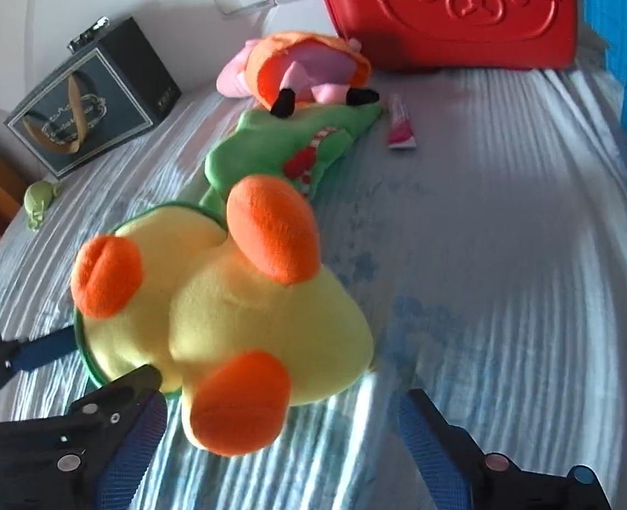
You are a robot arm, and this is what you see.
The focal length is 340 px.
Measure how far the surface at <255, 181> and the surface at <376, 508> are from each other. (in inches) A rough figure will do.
7in
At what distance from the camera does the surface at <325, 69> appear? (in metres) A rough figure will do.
0.28m
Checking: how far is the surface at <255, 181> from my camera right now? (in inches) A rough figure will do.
5in
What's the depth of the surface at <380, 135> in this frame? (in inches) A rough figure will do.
11in
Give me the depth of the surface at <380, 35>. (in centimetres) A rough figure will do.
29cm
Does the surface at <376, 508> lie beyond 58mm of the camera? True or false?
true
